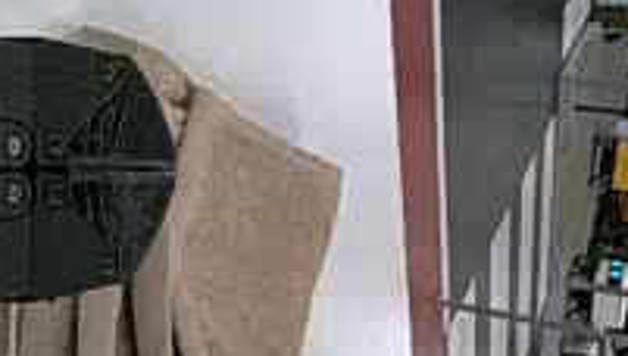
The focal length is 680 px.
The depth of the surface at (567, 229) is 297.3 in.
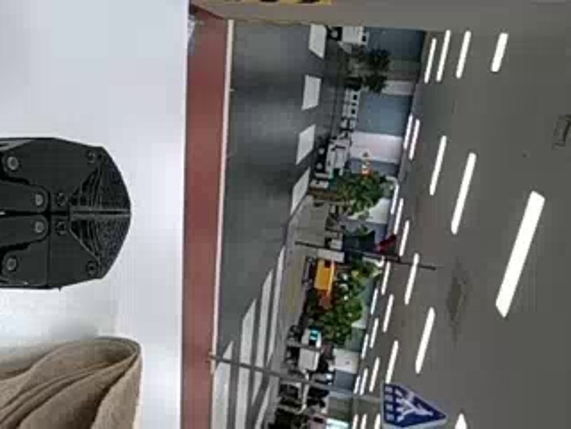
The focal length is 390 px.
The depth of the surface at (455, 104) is 305.5 in.
